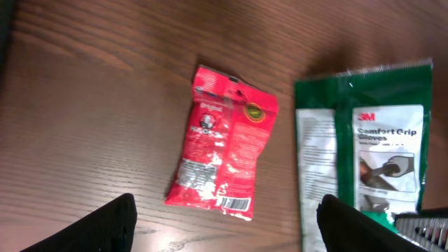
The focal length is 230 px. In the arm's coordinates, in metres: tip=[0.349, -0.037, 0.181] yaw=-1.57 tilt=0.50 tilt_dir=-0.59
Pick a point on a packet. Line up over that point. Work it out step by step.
Packet: pixel (235, 109)
Where the gripper would land: (178, 147)
Offset right in the image ~ 0.062 m
Offset up in the image ~ 0.046 m
Image right, in the arm's axes = (cos(yaw), sin(yaw)) = (cos(-1.57), sin(-1.57)) = (0.001, -1.000)
Image up, in the arm's axes = (-sin(yaw), cos(yaw)) = (1.000, 0.001)
Move = offset right * image right + offset up * image up = 0.062 * (0.001, -1.000) + 0.046 * (1.000, 0.001) = (0.046, -0.062) m
Goal = tip + move = (0.349, -0.037) + (0.046, -0.062) = (0.395, -0.099) m
Distance to move = sqrt(0.046**2 + (-0.062)**2) = 0.077 m
Already lined up (within 0.02 m)? 0.077 >= 0.02, so no
